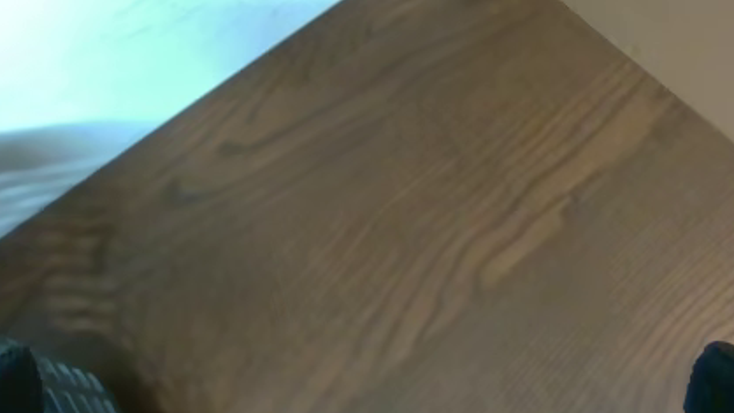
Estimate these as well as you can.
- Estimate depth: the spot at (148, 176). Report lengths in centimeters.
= 60.8
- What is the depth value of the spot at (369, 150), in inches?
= 23.1
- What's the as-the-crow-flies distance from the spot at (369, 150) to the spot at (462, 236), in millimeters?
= 131
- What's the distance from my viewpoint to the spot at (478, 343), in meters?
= 0.508
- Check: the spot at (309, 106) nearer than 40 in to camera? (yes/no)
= Yes.
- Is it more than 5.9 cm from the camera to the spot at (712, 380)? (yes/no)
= Yes.
